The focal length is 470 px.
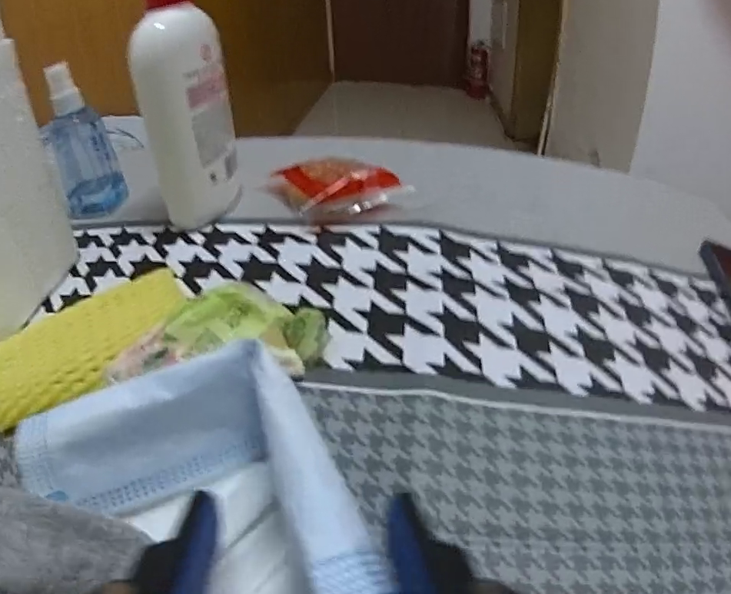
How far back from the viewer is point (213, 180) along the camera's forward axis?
0.286m

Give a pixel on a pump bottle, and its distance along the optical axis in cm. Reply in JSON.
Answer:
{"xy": [186, 104], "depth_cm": 24.5}

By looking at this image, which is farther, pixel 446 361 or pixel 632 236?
pixel 632 236

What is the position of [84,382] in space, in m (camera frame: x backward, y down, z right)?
(-0.176, 0.034, -0.121)

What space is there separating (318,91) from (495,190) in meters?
3.070

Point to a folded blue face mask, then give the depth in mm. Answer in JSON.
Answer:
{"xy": [224, 443], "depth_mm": 147}

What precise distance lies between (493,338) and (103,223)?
283 millimetres

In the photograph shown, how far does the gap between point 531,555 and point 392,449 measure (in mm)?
66

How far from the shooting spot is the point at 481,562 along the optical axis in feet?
0.444

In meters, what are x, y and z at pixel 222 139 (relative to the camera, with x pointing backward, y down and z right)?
(-0.287, -0.106, -0.089)

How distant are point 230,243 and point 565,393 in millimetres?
205

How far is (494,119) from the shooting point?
2880 millimetres

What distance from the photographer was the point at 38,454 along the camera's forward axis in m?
0.116

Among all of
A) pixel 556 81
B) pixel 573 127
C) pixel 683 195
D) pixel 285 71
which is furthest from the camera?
pixel 285 71

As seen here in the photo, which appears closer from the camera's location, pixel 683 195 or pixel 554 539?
pixel 554 539

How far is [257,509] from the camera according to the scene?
0.143m

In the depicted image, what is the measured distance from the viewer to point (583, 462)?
0.543 feet

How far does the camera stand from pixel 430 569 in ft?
0.264

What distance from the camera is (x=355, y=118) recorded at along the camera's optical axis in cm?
275.7
